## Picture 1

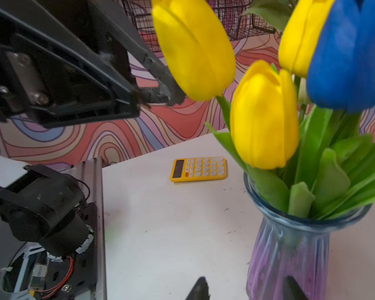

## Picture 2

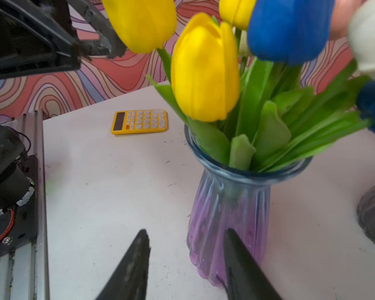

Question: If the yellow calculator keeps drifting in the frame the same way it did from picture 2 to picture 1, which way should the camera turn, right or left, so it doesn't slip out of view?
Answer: right

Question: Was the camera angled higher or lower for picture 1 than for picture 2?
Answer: higher

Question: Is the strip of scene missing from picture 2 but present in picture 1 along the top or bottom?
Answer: top

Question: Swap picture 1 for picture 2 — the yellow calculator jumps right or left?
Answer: left

